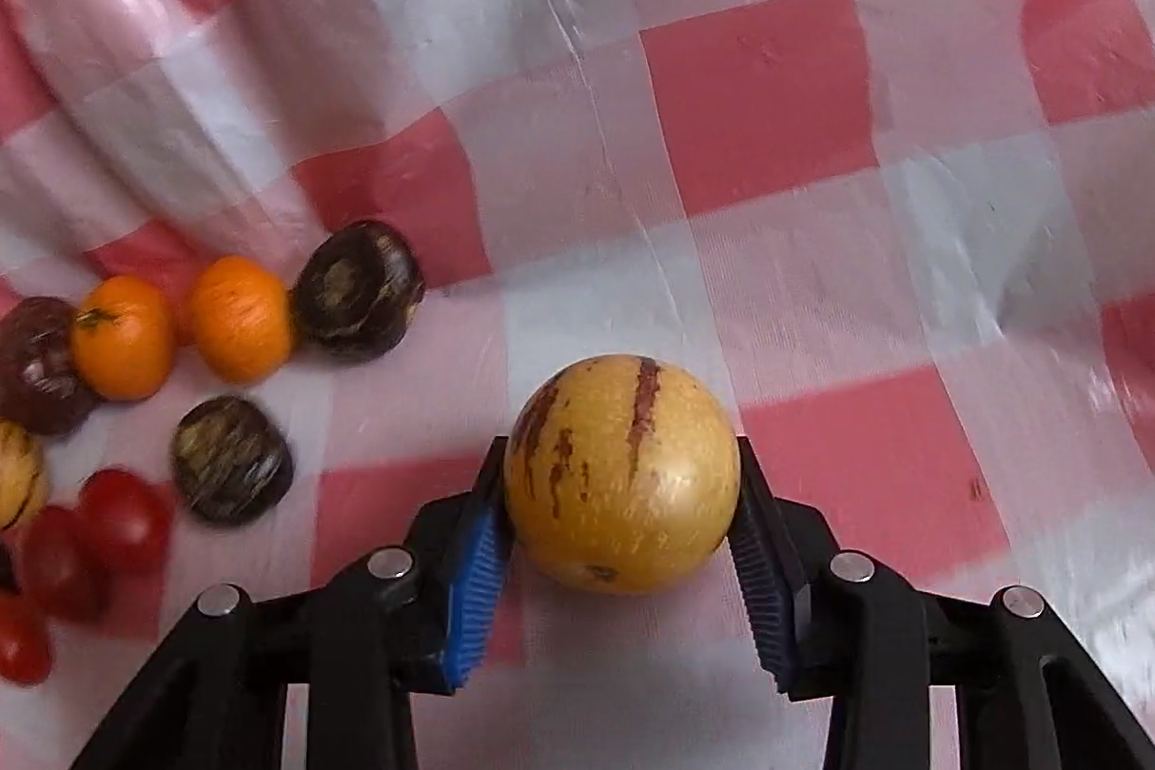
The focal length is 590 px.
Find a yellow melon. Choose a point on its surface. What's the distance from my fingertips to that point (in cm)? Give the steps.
Where the fingertips would meet: at (623, 473), depth ≈ 12.9 cm
Yellow melon: at (620, 473), depth ≈ 8.9 cm
Ahead = object depth − fingertip depth = 8.9 − 12.9 = -4.0 cm
Right of the fingertips ≈ -0.1 cm
Down from the fingertips ≈ -1.1 cm
Distance = √(ahead² + right² + down²) = √((-4.0)² + (-0.1)² + (-1.1)²) = 4.1 cm
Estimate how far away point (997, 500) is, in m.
0.12
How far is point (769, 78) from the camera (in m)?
0.14
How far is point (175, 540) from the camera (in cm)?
13.0
